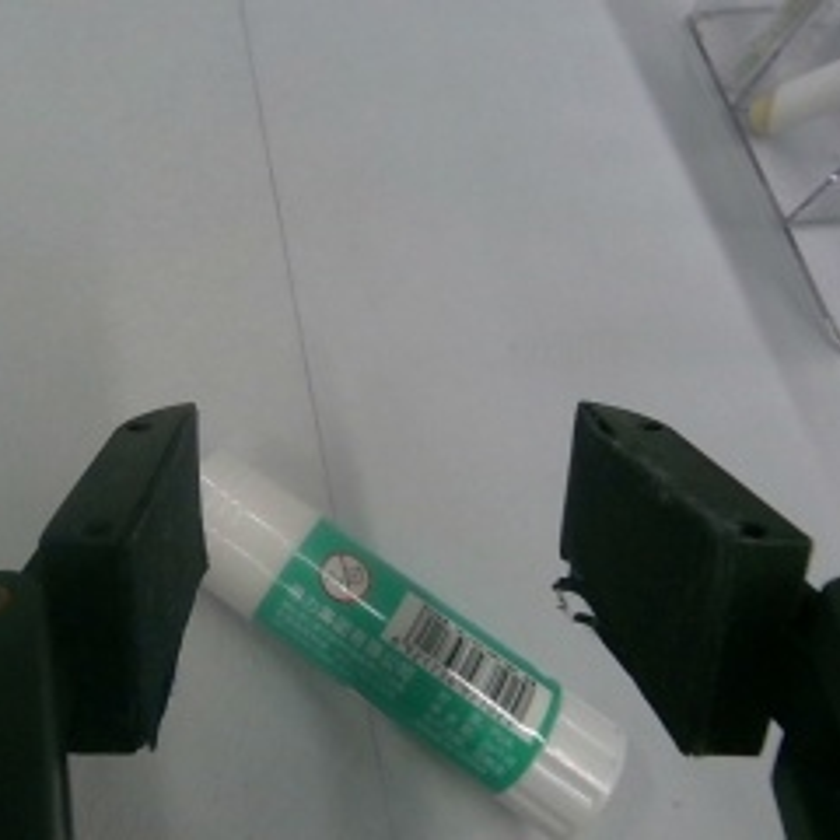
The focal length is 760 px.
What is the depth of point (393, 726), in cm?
15.9
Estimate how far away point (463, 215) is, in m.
0.208
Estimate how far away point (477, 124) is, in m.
0.220
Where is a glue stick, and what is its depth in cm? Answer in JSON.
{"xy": [295, 575], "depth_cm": 14.5}
